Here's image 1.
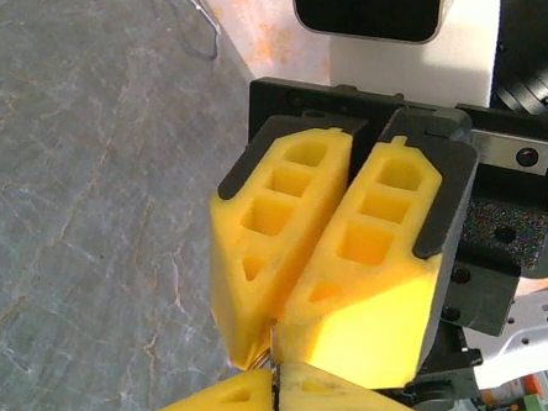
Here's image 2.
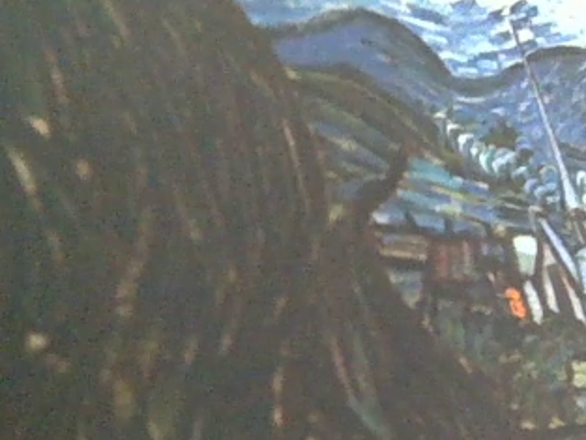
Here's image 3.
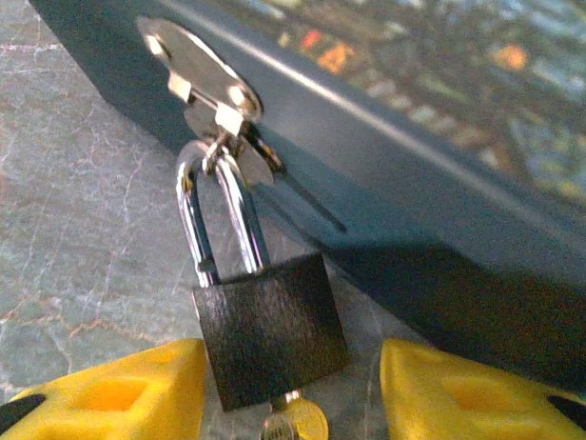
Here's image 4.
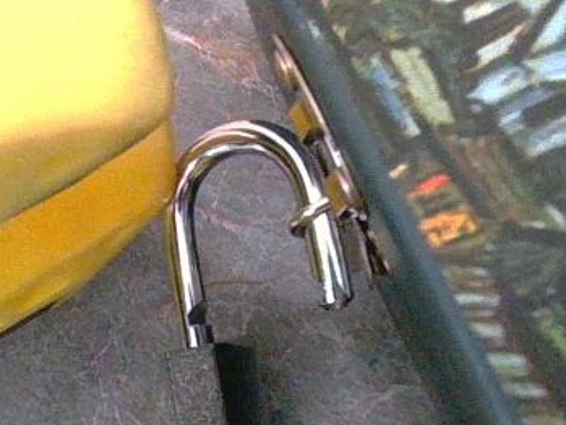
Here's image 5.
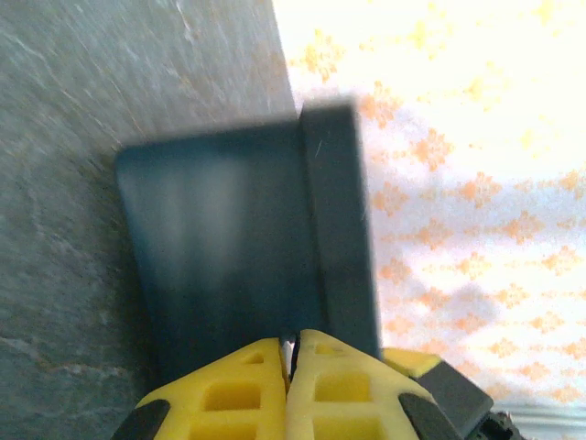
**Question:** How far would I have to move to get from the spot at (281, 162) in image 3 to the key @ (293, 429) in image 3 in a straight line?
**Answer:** 5.9 cm

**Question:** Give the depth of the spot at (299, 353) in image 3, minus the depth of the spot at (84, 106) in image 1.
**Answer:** -27.2 cm

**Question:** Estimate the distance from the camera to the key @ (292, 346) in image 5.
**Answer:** 8.5 cm

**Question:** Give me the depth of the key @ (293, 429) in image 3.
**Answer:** 8.4 cm

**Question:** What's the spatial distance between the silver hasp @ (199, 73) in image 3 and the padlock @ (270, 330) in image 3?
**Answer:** 5.1 cm

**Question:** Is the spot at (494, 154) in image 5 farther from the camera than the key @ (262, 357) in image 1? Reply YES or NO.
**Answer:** YES

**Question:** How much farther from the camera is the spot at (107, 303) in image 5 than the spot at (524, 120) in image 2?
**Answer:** 5.0 cm

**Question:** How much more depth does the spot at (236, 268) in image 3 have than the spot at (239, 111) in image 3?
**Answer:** 4.6 cm

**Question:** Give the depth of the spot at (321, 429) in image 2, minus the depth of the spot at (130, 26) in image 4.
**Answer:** -2.3 cm

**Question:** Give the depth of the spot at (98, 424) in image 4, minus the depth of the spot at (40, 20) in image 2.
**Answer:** 8.6 cm

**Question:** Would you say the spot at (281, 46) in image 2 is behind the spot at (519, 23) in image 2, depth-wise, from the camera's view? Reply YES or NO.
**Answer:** NO

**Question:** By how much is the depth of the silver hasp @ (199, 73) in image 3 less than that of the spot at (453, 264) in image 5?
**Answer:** 52.2 cm

